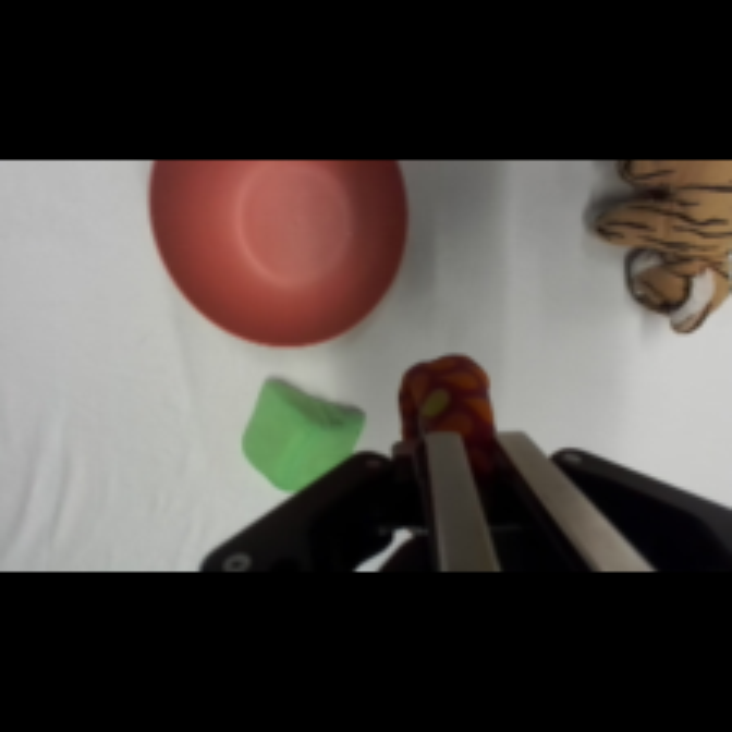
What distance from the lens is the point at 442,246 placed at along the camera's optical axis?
31.8cm

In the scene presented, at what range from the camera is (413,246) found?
31.9cm

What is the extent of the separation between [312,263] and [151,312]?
148mm

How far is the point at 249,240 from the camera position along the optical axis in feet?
1.046

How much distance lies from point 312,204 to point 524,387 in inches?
9.32

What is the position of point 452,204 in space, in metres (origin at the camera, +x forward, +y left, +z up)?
(0.309, -0.067, 0.131)

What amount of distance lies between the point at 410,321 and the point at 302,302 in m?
0.092

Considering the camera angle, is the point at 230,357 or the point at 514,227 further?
the point at 230,357

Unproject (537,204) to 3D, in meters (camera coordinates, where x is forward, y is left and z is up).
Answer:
(0.306, -0.132, 0.130)

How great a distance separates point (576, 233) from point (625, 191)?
4.4 centimetres

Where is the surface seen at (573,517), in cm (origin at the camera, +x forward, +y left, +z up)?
(8.0, -4.2, -3.0)

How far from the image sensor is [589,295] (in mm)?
325

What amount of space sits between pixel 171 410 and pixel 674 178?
42.5 cm

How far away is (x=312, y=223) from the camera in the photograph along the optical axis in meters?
0.314

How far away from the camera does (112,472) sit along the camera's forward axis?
15.38 inches

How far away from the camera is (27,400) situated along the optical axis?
0.371 m

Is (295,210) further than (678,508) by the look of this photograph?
Yes

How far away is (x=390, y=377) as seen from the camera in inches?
13.85

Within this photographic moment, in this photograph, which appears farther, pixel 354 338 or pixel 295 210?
pixel 354 338

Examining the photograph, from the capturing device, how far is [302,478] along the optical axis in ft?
1.138

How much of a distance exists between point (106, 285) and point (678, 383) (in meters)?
0.500

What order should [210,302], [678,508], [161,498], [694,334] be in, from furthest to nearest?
[161,498] → [694,334] → [210,302] → [678,508]

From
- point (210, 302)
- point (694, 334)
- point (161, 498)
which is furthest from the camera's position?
point (161, 498)
